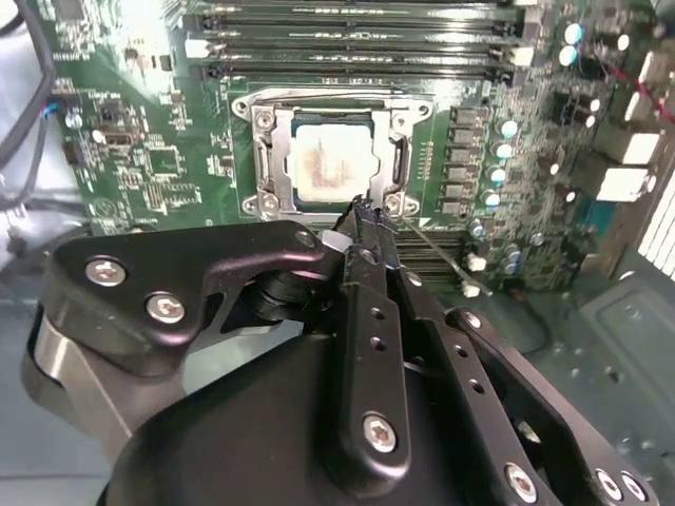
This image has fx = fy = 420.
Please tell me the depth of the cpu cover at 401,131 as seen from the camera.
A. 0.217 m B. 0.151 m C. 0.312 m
A

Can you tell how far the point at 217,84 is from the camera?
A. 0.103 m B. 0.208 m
B

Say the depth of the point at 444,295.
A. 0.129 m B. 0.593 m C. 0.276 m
C

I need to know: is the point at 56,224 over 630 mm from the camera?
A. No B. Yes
A

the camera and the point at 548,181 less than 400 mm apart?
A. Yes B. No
A

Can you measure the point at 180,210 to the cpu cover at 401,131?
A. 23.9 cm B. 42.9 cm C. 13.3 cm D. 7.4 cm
C

